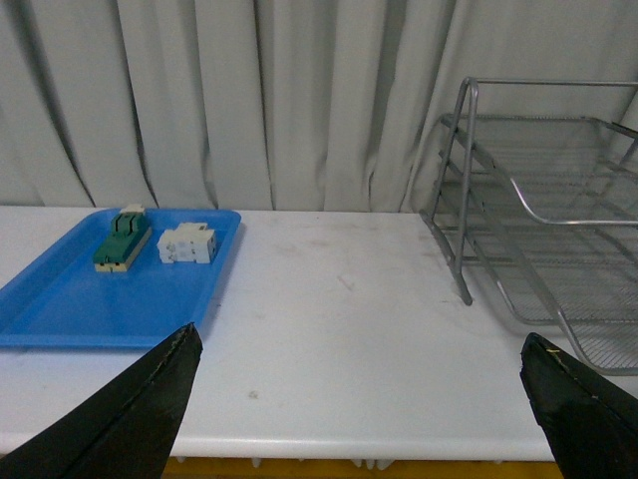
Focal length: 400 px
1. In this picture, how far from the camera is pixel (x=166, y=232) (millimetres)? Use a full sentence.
Pixel (x=166, y=232) has a depth from the camera of 606 mm.
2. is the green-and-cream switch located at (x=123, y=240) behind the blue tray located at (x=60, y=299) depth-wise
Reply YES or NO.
YES.
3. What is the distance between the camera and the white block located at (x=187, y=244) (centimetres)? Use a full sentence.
The distance between the lens and the white block located at (x=187, y=244) is 57.9 cm.
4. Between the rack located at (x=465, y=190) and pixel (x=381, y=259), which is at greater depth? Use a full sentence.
Of the rack located at (x=465, y=190) and pixel (x=381, y=259), the more distant from the viewpoint is pixel (x=381, y=259).
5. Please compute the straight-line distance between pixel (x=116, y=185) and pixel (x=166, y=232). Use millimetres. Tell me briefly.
Straight-line distance, pixel (x=116, y=185) to pixel (x=166, y=232): 193 mm.
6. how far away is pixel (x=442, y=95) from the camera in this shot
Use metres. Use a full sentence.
The distance from the camera to pixel (x=442, y=95) is 0.619 m.
